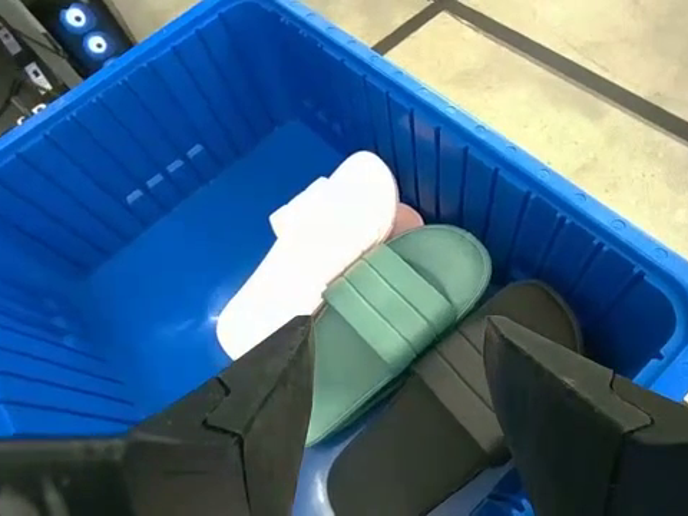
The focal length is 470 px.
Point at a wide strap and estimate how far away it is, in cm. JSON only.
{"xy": [399, 313], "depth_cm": 38.7}
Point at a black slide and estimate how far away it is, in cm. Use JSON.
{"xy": [430, 443], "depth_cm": 36.9}
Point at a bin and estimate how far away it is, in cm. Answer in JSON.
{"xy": [92, 235], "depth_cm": 57.7}
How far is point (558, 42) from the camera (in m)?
1.81
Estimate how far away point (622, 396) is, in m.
0.07
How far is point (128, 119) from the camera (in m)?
0.52
